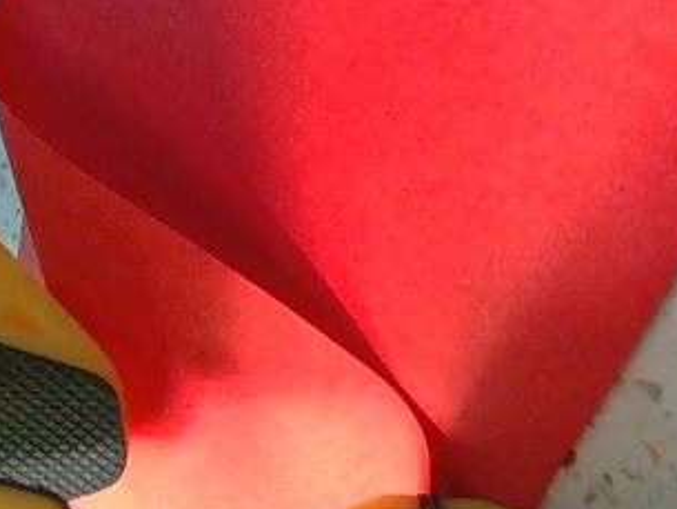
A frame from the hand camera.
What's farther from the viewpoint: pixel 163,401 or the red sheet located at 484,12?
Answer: pixel 163,401
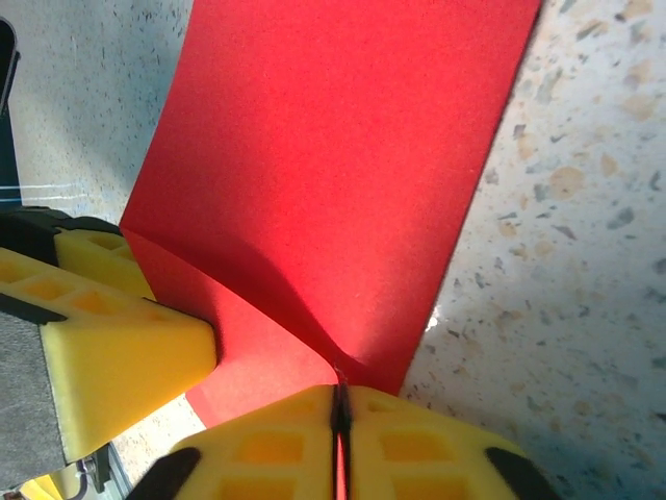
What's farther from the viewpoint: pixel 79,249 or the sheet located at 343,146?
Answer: pixel 79,249
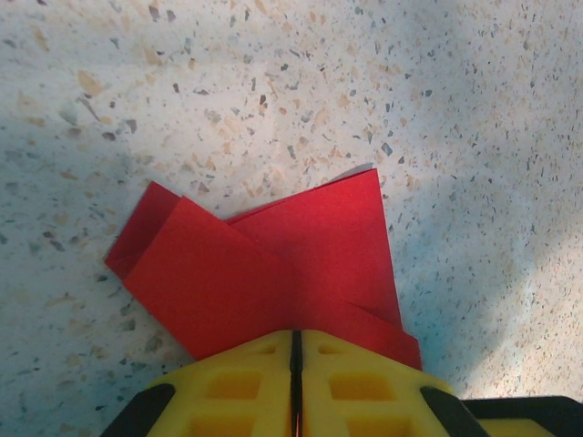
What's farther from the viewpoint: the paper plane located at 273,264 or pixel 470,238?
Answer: pixel 470,238
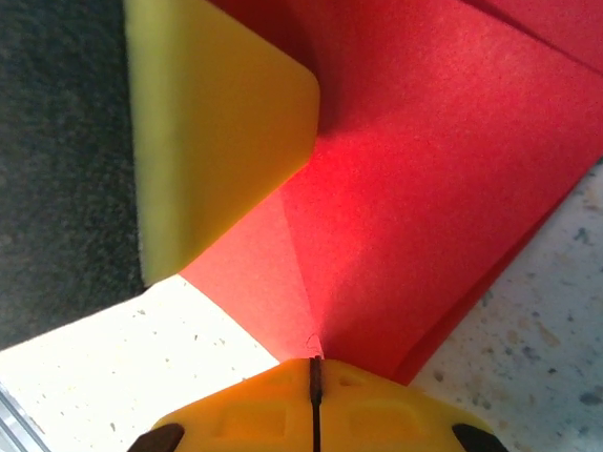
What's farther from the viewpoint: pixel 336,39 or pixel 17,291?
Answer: pixel 336,39
